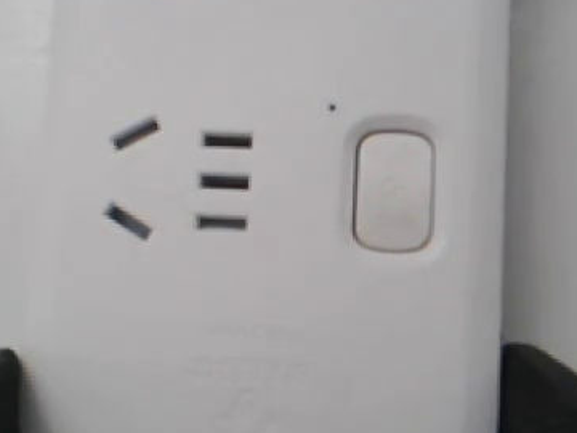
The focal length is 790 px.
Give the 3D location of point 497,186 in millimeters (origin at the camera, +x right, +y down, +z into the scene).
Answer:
(30, -4, 114)

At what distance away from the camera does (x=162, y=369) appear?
0.111 metres

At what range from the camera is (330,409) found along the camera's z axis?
0.109 metres

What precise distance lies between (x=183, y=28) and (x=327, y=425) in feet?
0.206

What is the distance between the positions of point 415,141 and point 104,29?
5.1 centimetres

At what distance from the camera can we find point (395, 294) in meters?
0.111

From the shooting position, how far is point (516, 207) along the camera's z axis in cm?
14.1

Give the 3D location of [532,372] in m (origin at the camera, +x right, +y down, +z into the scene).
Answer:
(0.032, 0.021, 0.106)

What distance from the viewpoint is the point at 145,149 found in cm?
11.8

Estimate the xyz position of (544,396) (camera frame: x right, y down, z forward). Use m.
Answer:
(0.031, 0.022, 0.098)

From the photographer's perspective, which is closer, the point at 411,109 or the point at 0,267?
the point at 411,109

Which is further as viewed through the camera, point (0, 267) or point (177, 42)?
point (0, 267)

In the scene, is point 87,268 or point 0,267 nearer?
point 87,268

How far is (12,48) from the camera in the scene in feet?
0.489

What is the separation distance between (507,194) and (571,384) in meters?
0.046

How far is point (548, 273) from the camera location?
13.9 centimetres

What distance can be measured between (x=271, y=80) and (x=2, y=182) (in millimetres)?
60

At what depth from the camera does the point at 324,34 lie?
0.390 feet

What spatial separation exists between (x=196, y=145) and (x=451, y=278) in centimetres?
4.2

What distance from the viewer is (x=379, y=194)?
4.48 inches
